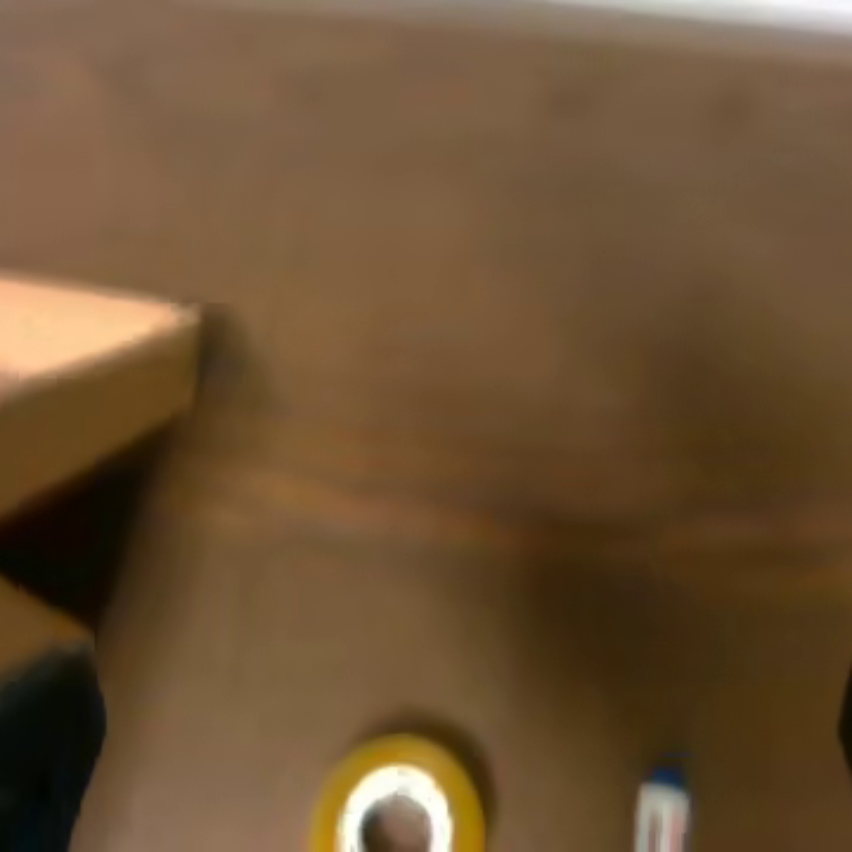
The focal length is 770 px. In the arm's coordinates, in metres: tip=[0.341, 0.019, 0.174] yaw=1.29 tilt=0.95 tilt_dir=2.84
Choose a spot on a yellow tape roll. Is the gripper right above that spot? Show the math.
Yellow tape roll: at (396, 765)
Going straight down, the gripper lands at: (453, 798)
Gap right in the picture ≈ -0.017 m
Gap up in the picture ≈ 0.010 m
Picture right, in the arm's axes = (cos(yaw), sin(yaw)) = (cos(1.29), sin(1.29)) = (0.277, 0.961)
Picture up, in the arm's axes = (-sin(yaw), cos(yaw)) = (-0.961, 0.277)
Move = gap right × picture right + gap up × picture up = -0.017 × (0.277, 0.961) + 0.010 × (-0.961, 0.277) = (-0.014, -0.014) m
Target = tip + move = (0.341, 0.019) + (-0.014, -0.014) = (0.327, 0.005) m
Distance to move = √((-0.014)² + (-0.014)²) = 0.01980 m
Lined up (within 0.02 m)? 0.01980 < 0.02, so yes
